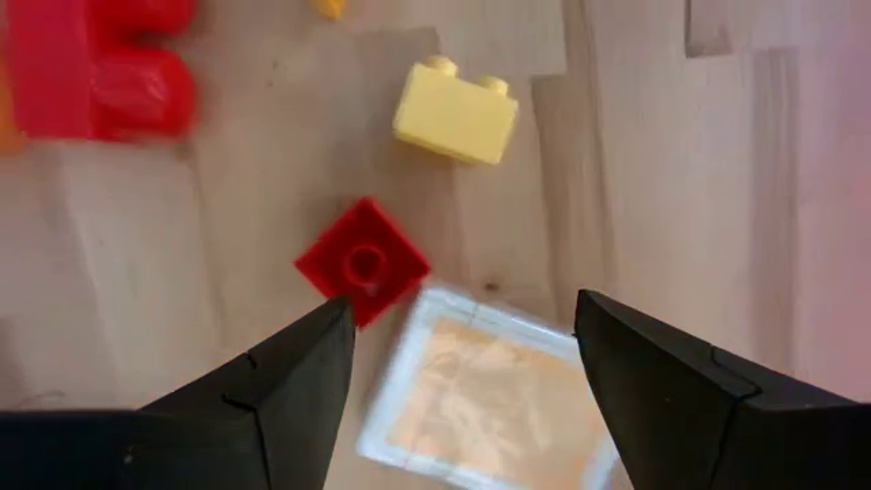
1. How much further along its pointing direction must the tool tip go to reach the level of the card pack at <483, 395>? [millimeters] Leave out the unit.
31
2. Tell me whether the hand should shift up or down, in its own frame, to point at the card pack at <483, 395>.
down
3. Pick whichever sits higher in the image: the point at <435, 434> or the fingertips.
The fingertips
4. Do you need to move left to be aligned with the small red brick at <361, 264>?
Yes
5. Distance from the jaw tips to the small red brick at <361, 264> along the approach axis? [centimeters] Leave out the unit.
3.6
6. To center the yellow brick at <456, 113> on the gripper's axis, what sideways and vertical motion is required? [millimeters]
left by 4, up by 46
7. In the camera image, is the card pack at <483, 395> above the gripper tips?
No
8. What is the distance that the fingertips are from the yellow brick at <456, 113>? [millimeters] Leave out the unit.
58
